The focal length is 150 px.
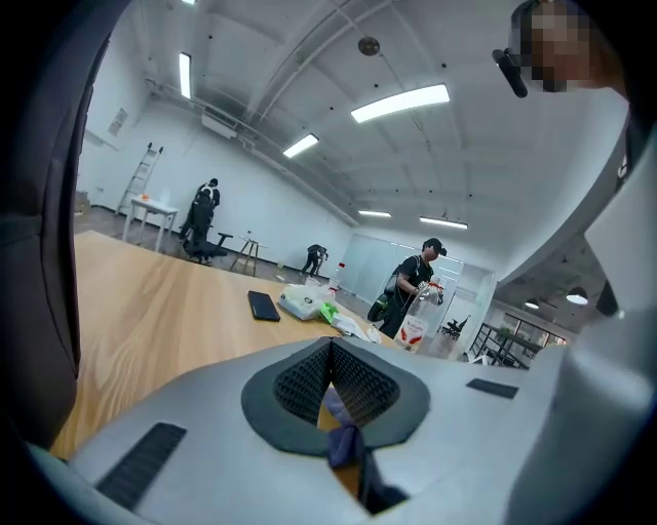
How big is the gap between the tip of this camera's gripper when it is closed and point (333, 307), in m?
0.53

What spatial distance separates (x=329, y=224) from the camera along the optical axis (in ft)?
19.19

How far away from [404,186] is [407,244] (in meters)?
2.01

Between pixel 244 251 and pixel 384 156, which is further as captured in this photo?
pixel 244 251

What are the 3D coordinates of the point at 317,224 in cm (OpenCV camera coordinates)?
(-42.4, -139.0, 554.9)

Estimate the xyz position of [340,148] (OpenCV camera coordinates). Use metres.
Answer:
(0.283, -2.954, 3.484)

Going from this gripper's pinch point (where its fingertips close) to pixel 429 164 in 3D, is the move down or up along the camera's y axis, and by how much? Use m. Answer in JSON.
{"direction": "up", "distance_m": 2.253}

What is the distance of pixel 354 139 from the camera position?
3.04 metres

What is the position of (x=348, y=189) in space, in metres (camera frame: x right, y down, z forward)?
(0.715, -2.735, 5.470)

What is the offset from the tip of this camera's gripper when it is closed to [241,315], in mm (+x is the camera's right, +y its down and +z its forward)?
(-250, 94, 275)

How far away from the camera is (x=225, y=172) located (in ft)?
10.67

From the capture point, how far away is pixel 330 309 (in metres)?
0.60

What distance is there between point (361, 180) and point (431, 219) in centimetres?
251.9

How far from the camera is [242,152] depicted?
11.000 ft

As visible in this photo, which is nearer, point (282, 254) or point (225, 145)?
point (225, 145)

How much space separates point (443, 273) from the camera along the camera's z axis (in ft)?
13.57

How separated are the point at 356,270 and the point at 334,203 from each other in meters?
2.67

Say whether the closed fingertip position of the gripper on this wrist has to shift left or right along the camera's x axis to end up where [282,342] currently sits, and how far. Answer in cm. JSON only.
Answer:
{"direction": "left", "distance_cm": 12.3}

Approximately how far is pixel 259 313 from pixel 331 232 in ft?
18.83

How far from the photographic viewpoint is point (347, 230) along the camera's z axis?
6484 millimetres

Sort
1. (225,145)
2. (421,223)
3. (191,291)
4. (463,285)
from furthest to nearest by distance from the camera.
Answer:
(421,223)
(463,285)
(225,145)
(191,291)

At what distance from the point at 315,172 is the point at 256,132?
84.09 inches

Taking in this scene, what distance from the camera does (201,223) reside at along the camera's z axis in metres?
1.63

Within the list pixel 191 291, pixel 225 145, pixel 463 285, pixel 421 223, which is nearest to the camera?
pixel 191 291

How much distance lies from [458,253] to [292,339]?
5455 millimetres

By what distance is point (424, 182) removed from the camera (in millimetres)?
3437
